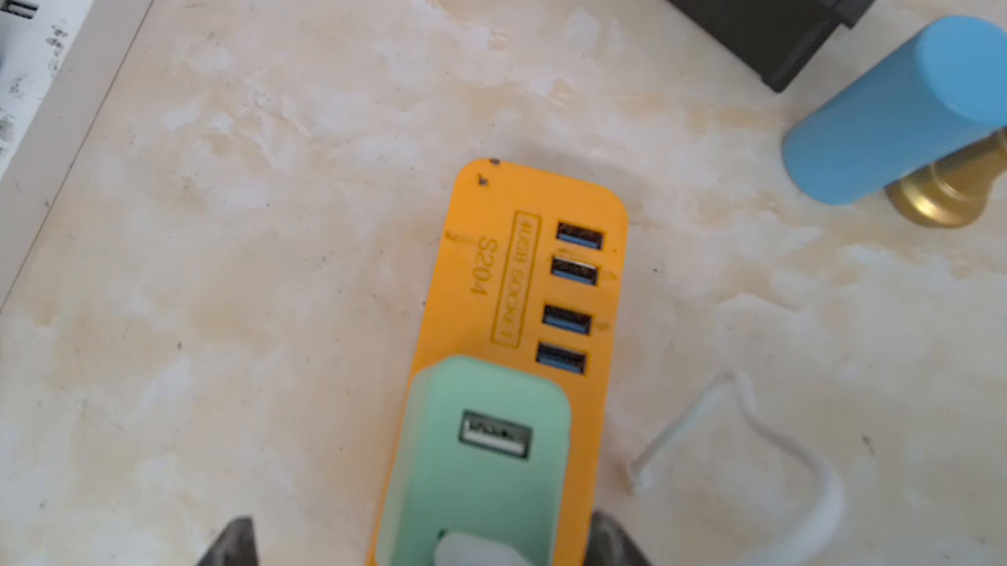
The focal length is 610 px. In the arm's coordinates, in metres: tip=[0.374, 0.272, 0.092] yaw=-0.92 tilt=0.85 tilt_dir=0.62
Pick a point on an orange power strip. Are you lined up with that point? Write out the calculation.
Orange power strip: at (509, 285)
Where the gripper would land if lowered straight down: (424, 560)
Error right in the picture ~ 0.024 m
Error up in the picture ~ 0.056 m
Picture right, in the arm's axes = (cos(yaw), sin(yaw)) = (cos(-0.92), sin(-0.92)) = (0.606, -0.796)
Picture up, in the arm's axes = (-sin(yaw), cos(yaw)) = (0.796, 0.606)
Move = error right * picture right + error up * picture up = 0.024 * (0.606, -0.796) + 0.056 * (0.796, 0.606) = (0.059, 0.015) m
Target = tip + move = (0.374, 0.272) + (0.059, 0.015) = (0.433, 0.287) m
Length of the move = sqrt(0.059**2 + 0.015**2) = 0.061 m
Lined up (within 0.02 m)? 0.061 >= 0.02, so no
